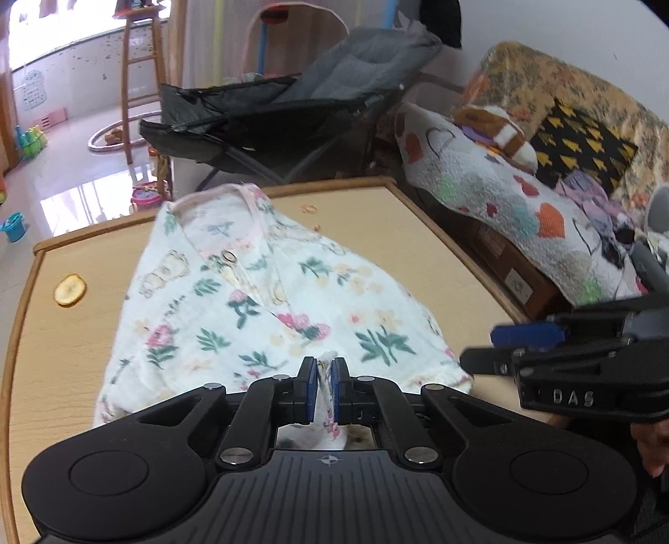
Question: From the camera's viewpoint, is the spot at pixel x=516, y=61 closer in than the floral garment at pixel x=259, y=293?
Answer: Nope.

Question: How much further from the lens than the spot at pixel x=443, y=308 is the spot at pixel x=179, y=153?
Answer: 343 millimeters.

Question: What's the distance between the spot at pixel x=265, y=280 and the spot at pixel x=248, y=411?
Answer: 162 millimeters.

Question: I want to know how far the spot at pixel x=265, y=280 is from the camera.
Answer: 234 millimeters.

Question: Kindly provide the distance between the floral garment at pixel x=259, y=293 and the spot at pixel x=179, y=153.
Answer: 575 millimeters.

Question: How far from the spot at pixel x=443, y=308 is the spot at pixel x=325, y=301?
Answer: 113 millimeters.

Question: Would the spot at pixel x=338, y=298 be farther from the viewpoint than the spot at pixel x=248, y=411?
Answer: Yep.

